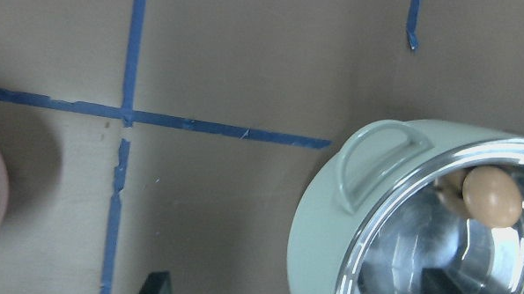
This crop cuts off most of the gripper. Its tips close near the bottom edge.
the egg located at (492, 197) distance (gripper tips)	24.3 centimetres
